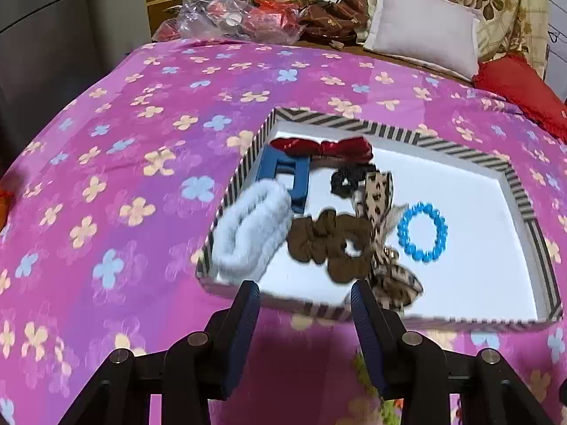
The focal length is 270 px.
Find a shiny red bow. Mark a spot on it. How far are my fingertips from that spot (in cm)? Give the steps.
Where the fingertips would meet: at (306, 288), depth ≈ 13.1 cm
Shiny red bow: at (353, 149), depth ≈ 26.1 cm
Ahead = object depth − fingertip depth = 26.1 − 13.1 = 13.0 cm
Right of the fingertips ≈ 4.7 cm
Down from the fingertips ≈ -10.3 cm
Total distance = √(ahead² + right² + down²) = √(13.0² + 4.7² + (-10.3)²) = 17.2 cm
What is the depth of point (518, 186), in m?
0.268
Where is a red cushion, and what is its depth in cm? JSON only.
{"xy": [510, 78], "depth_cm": 57.4}
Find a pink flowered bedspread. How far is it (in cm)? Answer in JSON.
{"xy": [119, 187], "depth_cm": 26.2}
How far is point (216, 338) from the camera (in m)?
0.076
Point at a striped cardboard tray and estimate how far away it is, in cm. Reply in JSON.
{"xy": [488, 286], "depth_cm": 21.6}
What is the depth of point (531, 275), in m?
0.219
